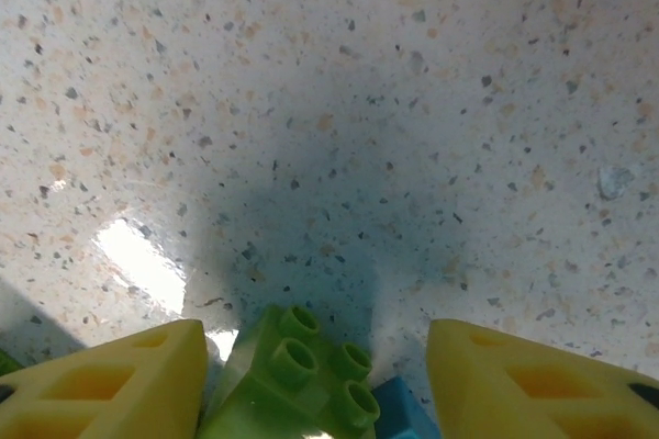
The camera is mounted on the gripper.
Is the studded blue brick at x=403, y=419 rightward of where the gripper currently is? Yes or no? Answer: yes
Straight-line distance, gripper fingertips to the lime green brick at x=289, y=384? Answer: roughly 1.4 centimetres
